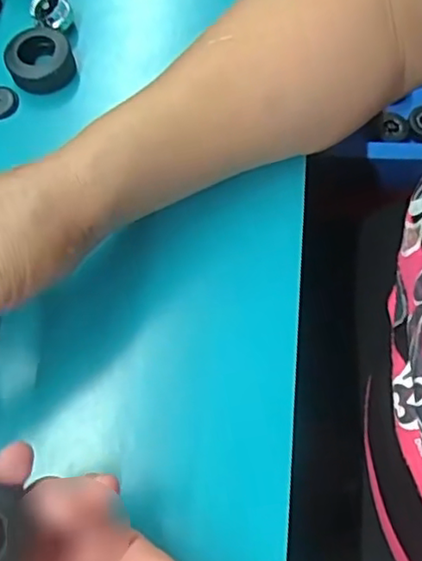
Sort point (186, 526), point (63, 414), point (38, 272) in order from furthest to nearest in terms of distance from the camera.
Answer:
point (63, 414), point (186, 526), point (38, 272)

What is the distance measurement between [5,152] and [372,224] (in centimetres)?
28.1

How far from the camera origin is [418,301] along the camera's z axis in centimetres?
28.3

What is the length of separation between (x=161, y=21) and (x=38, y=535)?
31.1cm

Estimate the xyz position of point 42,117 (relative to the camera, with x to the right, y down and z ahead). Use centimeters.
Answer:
(-10.1, -9.8, 38.1)

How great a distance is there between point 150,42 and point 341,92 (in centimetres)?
14.0

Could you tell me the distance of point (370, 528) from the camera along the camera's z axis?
492 millimetres

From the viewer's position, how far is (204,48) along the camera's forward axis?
0.30m

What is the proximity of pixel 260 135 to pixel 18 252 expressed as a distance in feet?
0.42

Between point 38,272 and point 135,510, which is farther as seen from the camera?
point 135,510

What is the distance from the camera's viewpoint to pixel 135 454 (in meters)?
0.31

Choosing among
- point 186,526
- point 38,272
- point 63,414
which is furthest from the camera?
point 63,414

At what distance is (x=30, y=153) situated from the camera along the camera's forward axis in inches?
15.00

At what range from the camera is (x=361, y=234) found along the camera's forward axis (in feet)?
1.65

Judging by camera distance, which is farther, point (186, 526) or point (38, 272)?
point (186, 526)

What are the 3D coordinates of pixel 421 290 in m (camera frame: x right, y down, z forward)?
(0.095, 0.005, 0.280)

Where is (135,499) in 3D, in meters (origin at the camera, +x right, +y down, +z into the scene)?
(-0.036, 0.107, 0.302)

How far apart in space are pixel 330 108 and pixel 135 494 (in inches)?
8.40

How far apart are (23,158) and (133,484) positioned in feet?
0.67

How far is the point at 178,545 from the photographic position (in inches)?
11.53

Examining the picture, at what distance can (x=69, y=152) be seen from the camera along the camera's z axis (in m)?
0.27

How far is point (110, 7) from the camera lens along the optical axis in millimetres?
401
